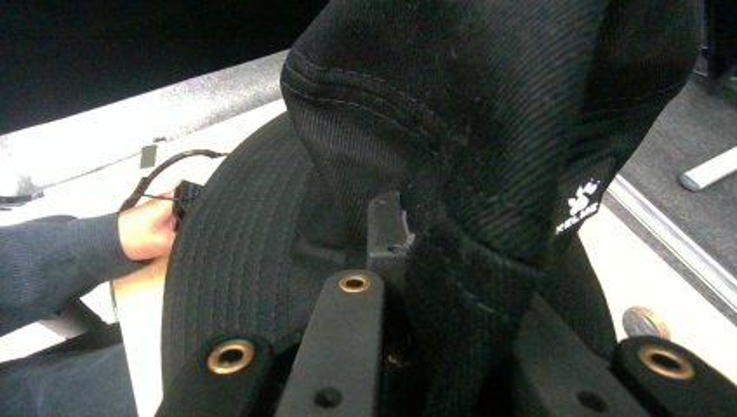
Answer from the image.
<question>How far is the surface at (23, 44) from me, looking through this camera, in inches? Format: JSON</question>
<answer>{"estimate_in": 45.4}</answer>
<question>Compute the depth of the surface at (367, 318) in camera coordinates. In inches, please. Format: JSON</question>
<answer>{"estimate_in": 2.6}</answer>
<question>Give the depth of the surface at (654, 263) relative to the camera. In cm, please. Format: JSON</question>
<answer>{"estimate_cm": 46.0}</answer>
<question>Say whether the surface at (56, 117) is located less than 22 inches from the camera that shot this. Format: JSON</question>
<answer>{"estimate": false}</answer>
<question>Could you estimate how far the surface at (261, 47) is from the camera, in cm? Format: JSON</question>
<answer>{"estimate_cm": 157.0}</answer>
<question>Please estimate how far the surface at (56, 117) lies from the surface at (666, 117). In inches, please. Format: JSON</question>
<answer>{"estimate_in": 89.5}</answer>
